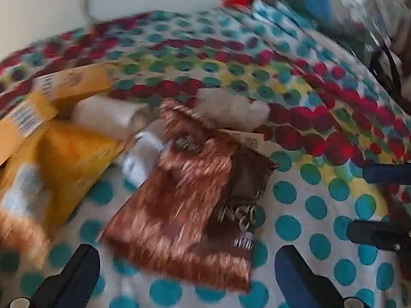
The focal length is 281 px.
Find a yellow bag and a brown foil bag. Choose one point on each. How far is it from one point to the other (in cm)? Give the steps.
Yellow bag: at (49, 183), depth ≈ 18.0 cm
Brown foil bag: at (191, 201), depth ≈ 17.2 cm
Gap across the image ≈ 9.9 cm
Depth gap = 18.0 - 17.2 = 0.8 cm
Straight-line distance = √(gap across the image² + depth gap²) = √(9.9² + 0.8²) = 9.9 cm
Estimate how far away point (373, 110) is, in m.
0.31
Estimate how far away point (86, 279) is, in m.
0.10
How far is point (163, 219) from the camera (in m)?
0.17
